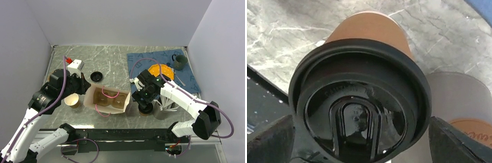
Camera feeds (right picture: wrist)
Prompt: How far apart are the fingertips and the grey canister at 457,97?
Response: 0.109 m

Prompt: How far ahead of the fingertips, along the approach axis, is the takeout coffee at 361,102?
Response: 0.009 m

